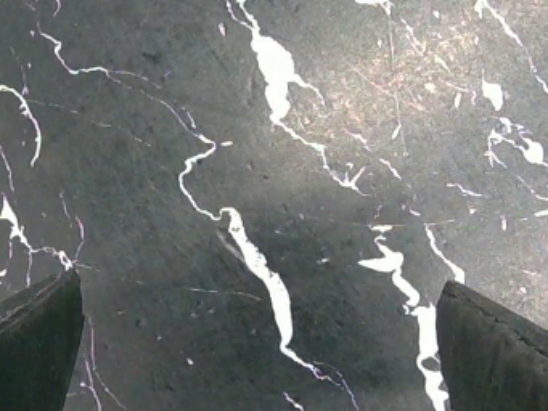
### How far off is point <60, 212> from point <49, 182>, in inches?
0.4 inches

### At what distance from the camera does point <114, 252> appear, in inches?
8.2 inches

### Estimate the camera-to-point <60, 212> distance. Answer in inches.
8.2 inches

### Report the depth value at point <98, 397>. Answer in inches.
8.3 inches

